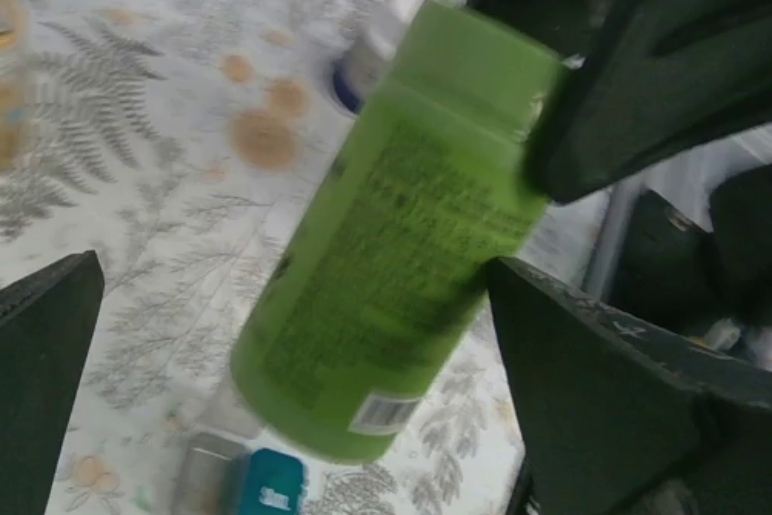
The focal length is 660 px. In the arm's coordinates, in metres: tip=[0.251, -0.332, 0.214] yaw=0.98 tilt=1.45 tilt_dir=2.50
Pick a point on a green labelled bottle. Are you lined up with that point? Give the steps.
Green labelled bottle: pixel (426, 205)
Where the gripper would land if it went straight down: (288, 275)
Offset right in the picture ≈ 0.018 m
Offset up in the picture ≈ 0.005 m
Picture right, in the arm's axes = (cos(yaw), sin(yaw)) = (cos(0.98), sin(0.98)) = (0.557, 0.830)
Picture up, in the arm's axes = (-sin(yaw), cos(yaw)) = (-0.830, 0.557)
Move = offset right * picture right + offset up * picture up = 0.018 * (0.557, 0.830) + 0.005 * (-0.830, 0.557) = (0.006, 0.018) m
Goal = tip + move = (0.251, -0.332) + (0.006, 0.018) = (0.257, -0.314) m
Length of the move = sqrt(0.006^2 + 0.018^2) = 0.019 m
Lined up (within 0.02 m)? 0.019 < 0.02, so yes
